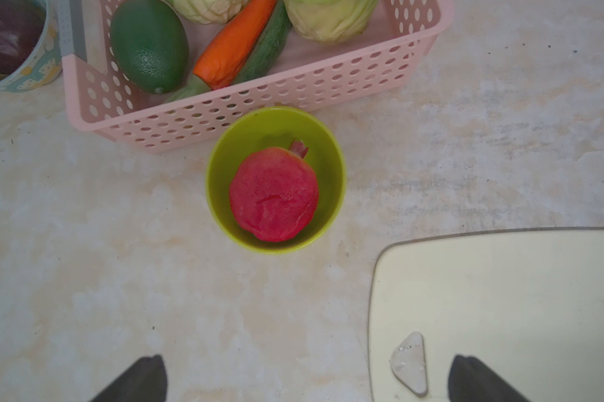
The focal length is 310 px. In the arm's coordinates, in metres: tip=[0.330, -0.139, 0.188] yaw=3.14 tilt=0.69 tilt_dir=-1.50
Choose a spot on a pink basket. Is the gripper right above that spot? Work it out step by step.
Pink basket: pixel (319, 76)
Where the gripper would land: (308, 296)
Offset right in the picture ≈ 0.013 m
Offset up in the picture ≈ 0.159 m
Picture right, in the arm's axes = (cos(yaw), sin(yaw)) = (cos(3.14), sin(3.14)) = (-1.000, 0.002)
Picture up, in the arm's axes = (-sin(yaw), cos(yaw)) = (-0.002, -1.000)
Move = offset right × picture right + offset up × picture up = 0.013 × (-1.000, 0.002) + 0.159 × (-0.002, -1.000) = (-0.013, -0.159) m
Target = tip + move = (0.330, -0.139) + (-0.013, -0.159) = (0.317, -0.298) m
Distance to move = √((-0.013)² + (-0.159)²) = 0.160 m
Lined up (within 0.02 m)? 0.160 ≥ 0.02, so no
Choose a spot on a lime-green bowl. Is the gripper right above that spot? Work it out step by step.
Lime-green bowl: pixel (276, 125)
Where the gripper would land: (308, 296)
Offset right in the picture ≈ -0.024 m
Offset up in the picture ≈ 0.133 m
Picture right, in the arm's axes = (cos(yaw), sin(yaw)) = (cos(3.14), sin(3.14)) = (-1.000, 0.002)
Picture up, in the arm's axes = (-sin(yaw), cos(yaw)) = (-0.002, -1.000)
Move = offset right × picture right + offset up × picture up = -0.024 × (-1.000, 0.002) + 0.133 × (-0.002, -1.000) = (0.024, -0.133) m
Target = tip + move = (0.330, -0.139) + (0.024, -0.133) = (0.354, -0.272) m
Distance to move = √(0.024² + (-0.133)²) = 0.135 m
Lined up (within 0.02 m)? 0.135 ≥ 0.02, so no
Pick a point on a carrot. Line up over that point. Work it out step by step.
Carrot: pixel (221, 59)
Where the gripper would land: (308, 296)
Offset right in the picture ≈ -0.075 m
Offset up in the picture ≈ 0.197 m
Picture right, in the arm's axes = (cos(yaw), sin(yaw)) = (cos(3.14), sin(3.14)) = (-1.000, 0.002)
Picture up, in the arm's axes = (-sin(yaw), cos(yaw)) = (-0.002, -1.000)
Move = offset right × picture right + offset up × picture up = -0.075 × (-1.000, 0.002) + 0.197 × (-0.002, -1.000) = (0.075, -0.197) m
Target = tip + move = (0.330, -0.139) + (0.075, -0.197) = (0.405, -0.336) m
Distance to move = √(0.075² + (-0.197)²) = 0.211 m
Lined up to begin with (within 0.02 m)? 0.211 ≥ 0.02, so no
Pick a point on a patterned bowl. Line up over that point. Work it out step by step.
Patterned bowl: pixel (36, 72)
Where the gripper would land: (308, 296)
Offset right in the picture ≈ -0.256 m
Offset up in the picture ≈ 0.194 m
Picture right, in the arm's axes = (cos(yaw), sin(yaw)) = (cos(3.14), sin(3.14)) = (-1.000, 0.002)
Picture up, in the arm's axes = (-sin(yaw), cos(yaw)) = (-0.002, -1.000)
Move = offset right × picture right + offset up × picture up = -0.256 × (-1.000, 0.002) + 0.194 × (-0.002, -1.000) = (0.256, -0.195) m
Target = tip + move = (0.330, -0.139) + (0.256, -0.195) = (0.586, -0.334) m
Distance to move = √(0.256² + (-0.195)²) = 0.322 m
Lined up to begin with (within 0.02 m)? 0.322 ≥ 0.02, so no
